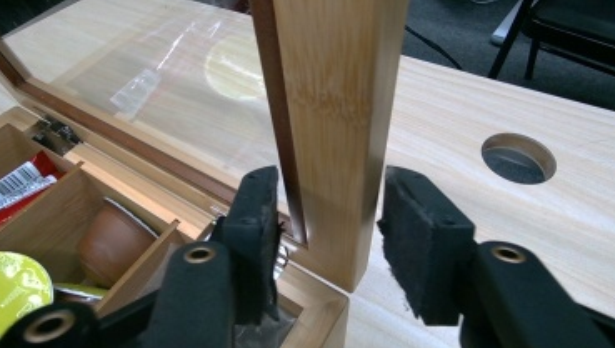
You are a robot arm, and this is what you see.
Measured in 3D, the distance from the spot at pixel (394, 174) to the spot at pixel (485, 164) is 199 mm.
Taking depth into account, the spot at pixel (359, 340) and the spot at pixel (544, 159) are 196 mm apart.
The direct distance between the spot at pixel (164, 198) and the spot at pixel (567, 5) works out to 963 mm.
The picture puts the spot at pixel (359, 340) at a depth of 193 mm.
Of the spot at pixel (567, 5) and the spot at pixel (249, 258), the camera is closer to the spot at pixel (249, 258).
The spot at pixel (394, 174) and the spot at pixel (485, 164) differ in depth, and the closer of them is the spot at pixel (394, 174).
